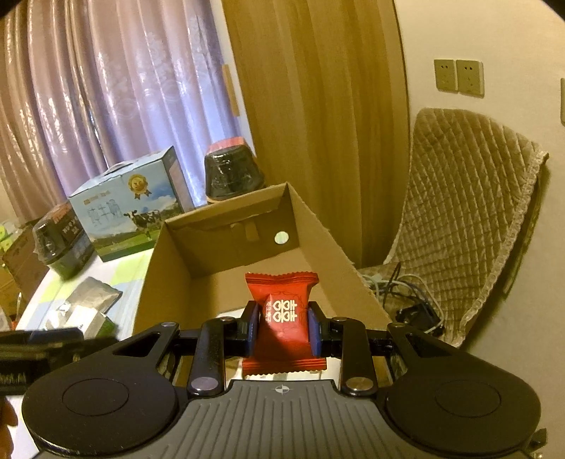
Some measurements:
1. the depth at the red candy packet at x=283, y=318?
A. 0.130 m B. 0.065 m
A
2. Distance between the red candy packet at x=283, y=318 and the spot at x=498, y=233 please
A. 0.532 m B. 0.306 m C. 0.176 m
A
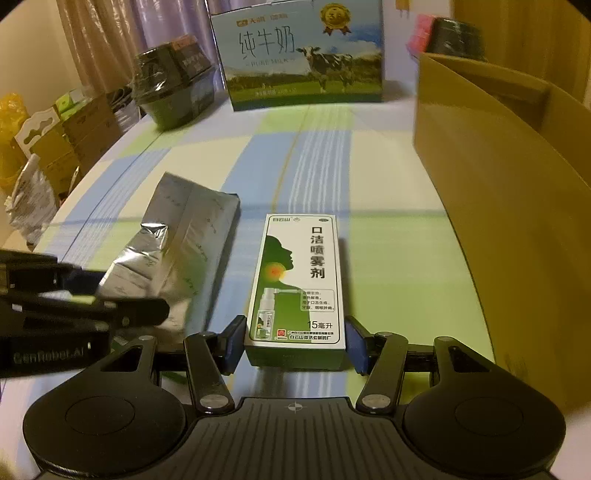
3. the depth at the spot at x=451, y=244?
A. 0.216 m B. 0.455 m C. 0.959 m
A
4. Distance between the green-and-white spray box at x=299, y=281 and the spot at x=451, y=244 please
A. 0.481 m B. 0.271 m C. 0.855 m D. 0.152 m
D
